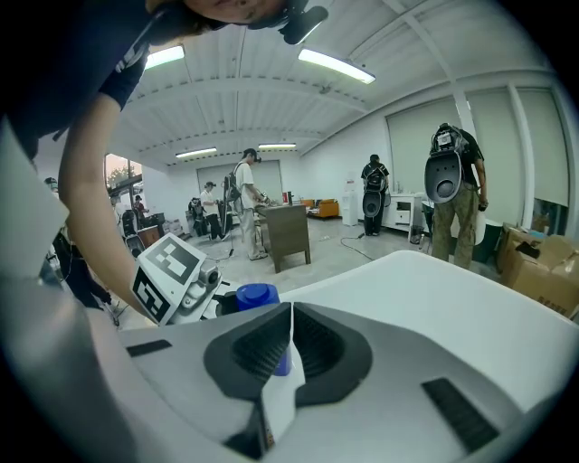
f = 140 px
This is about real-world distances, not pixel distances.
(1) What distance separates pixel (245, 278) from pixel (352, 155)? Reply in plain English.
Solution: 409 centimetres or so.
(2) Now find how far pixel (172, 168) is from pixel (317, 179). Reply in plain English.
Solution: It's about 577 centimetres.
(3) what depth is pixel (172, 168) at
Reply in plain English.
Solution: It's 404 centimetres away.
